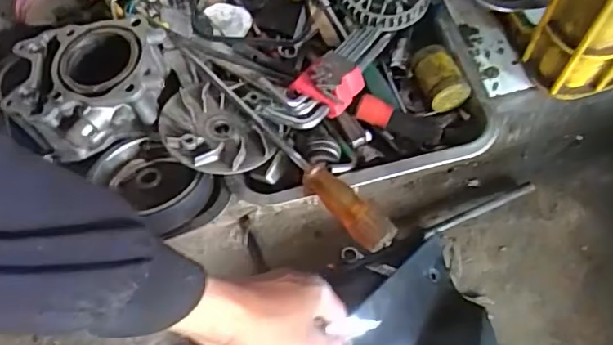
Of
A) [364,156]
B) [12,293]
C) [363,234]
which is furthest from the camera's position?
[364,156]

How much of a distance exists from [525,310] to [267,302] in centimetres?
34.9

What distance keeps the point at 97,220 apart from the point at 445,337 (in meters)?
0.38

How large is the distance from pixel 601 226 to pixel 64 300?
57.7 cm

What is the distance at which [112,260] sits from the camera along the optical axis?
0.887 ft

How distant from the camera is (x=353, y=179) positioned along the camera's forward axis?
0.51 m

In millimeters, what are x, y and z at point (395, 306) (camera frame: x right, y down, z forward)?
(87, 129, 554)

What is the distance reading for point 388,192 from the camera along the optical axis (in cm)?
65.5

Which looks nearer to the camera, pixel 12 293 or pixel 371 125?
pixel 12 293

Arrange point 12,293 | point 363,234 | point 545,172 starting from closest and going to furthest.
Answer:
point 12,293, point 363,234, point 545,172

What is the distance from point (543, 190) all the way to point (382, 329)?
26.1 centimetres

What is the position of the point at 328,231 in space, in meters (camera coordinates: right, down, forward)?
(0.025, 0.066, 0.636)

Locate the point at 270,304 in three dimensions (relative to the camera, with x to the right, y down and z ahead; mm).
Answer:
(-23, 86, 372)

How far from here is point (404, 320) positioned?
550mm

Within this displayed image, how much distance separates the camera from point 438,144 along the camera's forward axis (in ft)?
1.73

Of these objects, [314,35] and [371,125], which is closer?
[371,125]

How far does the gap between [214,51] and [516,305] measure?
0.41m

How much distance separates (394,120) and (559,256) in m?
0.25

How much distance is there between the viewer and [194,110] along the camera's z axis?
527 mm

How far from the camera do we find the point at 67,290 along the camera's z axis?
258 mm

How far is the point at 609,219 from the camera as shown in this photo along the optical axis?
63.8 cm

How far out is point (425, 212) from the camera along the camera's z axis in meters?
0.65

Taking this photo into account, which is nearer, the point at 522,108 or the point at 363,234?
the point at 363,234
